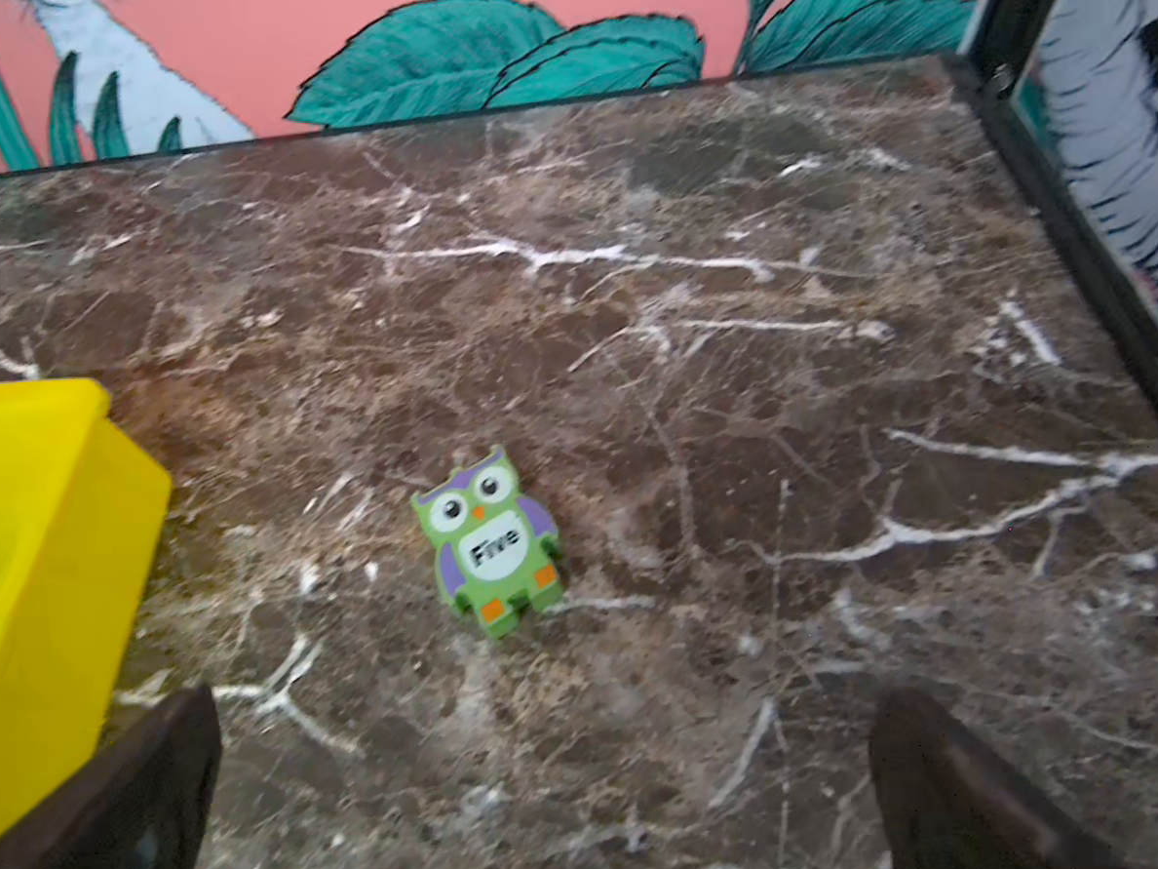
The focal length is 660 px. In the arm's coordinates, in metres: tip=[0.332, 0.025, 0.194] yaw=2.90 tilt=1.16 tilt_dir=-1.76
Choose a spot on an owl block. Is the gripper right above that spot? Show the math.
Owl block: pixel (491, 533)
Going straight down, the gripper lands at: (602, 838)
Gap right in the picture ≈ -0.039 m
Gap up in the picture ≈ 0.102 m
Picture right, in the arm's axes = (cos(yaw), sin(yaw)) = (cos(2.90), sin(2.90)) = (-0.971, 0.239)
Picture up, in the arm's axes = (-sin(yaw), cos(yaw)) = (-0.239, -0.971)
Move = gap right * picture right + gap up * picture up = -0.039 * (-0.971, 0.239) + 0.102 * (-0.239, -0.971) = (0.013, -0.108) m
Target = tip + move = (0.332, 0.025) + (0.013, -0.108) = (0.345, -0.083) m
Length of the move = sqrt(0.013^2 + (-0.108)^2) = 0.109 m
Lined up (within 0.02 m)? 0.109 >= 0.02, so no
